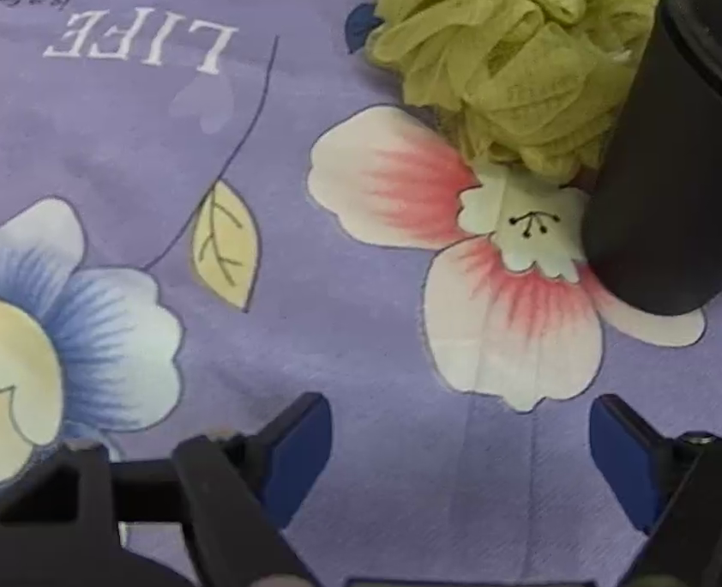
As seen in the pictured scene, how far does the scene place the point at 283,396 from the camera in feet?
0.625

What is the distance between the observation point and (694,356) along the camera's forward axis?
0.695ft

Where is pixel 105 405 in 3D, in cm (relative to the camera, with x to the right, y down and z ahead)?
(-7.9, 3.5, 18.4)

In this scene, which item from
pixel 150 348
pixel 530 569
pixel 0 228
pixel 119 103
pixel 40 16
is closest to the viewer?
pixel 530 569

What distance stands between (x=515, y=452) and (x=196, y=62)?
0.216 metres

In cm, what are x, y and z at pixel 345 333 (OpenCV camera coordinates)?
(-0.5, 1.3, 20.4)

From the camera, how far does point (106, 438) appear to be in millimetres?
178

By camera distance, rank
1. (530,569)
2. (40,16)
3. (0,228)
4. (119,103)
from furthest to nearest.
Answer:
(40,16) > (119,103) > (0,228) > (530,569)

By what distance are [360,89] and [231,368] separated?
0.464ft

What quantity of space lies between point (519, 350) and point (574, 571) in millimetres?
75

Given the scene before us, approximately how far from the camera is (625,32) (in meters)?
0.201

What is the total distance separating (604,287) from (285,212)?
4.79 inches

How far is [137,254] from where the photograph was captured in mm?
215

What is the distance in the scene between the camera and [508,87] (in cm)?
21.0

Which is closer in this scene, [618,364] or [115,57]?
[618,364]

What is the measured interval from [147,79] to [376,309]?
0.154 metres

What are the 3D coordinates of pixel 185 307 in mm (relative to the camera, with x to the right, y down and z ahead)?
(-58, 5, 205)

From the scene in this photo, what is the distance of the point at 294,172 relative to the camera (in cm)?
24.2

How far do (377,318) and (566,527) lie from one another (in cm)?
8.9

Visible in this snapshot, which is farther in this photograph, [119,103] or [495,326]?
[119,103]

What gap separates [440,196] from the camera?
0.789 ft

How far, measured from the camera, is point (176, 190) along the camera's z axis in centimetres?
23.2

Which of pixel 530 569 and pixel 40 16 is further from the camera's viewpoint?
pixel 40 16
